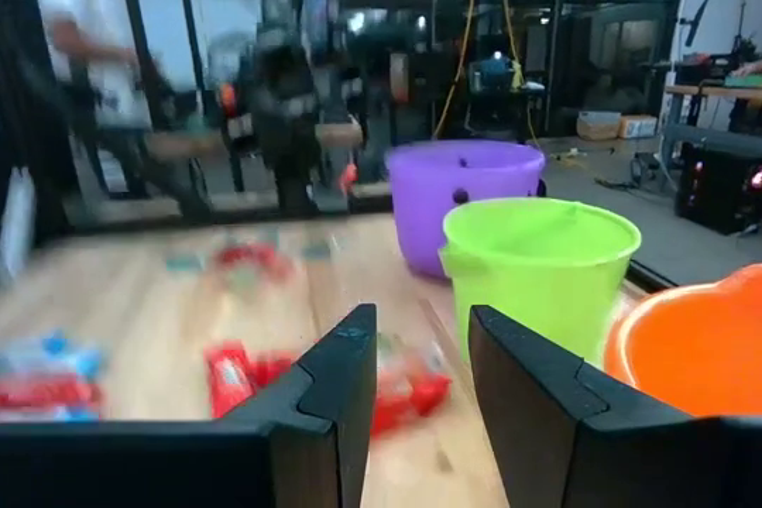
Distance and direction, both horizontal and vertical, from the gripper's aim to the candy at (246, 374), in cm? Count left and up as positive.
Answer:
[12.5, -16.2]
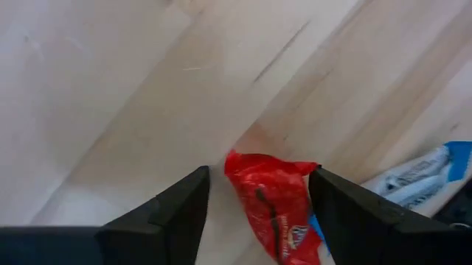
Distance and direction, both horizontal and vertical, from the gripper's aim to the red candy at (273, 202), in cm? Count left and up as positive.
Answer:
[-0.4, -0.1]
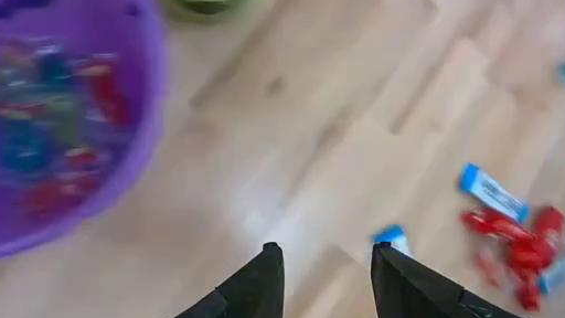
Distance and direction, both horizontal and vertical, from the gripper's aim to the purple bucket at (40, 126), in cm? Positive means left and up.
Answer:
[19.8, 1.6]
